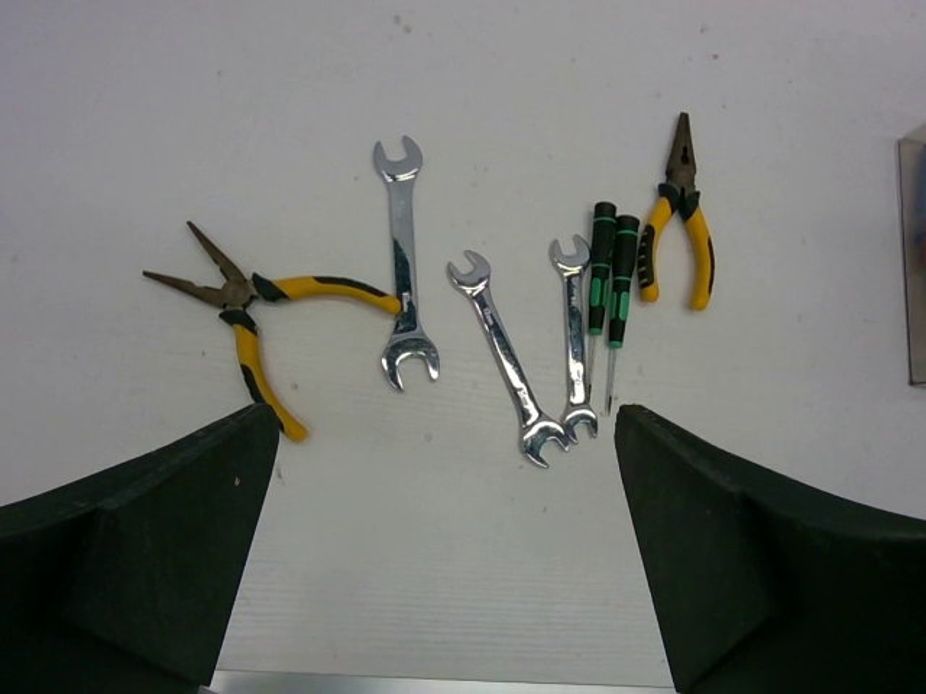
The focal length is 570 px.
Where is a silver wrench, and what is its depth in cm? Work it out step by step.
Location: (538, 427)
Edge pixels: (467, 274), (544, 442)
Apparent size = sqrt((544 - 467)**2 + (442 - 274)**2) = 185 px
Physical size ~ 12.6 cm
Distance = focal length * physical size / apparent size = 570 * 12.6 / 185 = 38.8 cm
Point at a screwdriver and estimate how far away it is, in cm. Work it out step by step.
Location: (628, 224)
Edge pixels: (608, 415), (628, 215)
Apparent size = sqrt((628 - 608)**2 + (415 - 215)**2) = 201 px
Physical size ~ 14.5 cm
Distance = focal length * physical size / apparent size = 570 * 14.5 / 201 = 41.1 cm
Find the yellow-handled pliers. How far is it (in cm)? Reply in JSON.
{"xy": [239, 289], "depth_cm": 35.6}
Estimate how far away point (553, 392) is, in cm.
38.9
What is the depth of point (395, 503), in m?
0.357
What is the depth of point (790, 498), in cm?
8.3
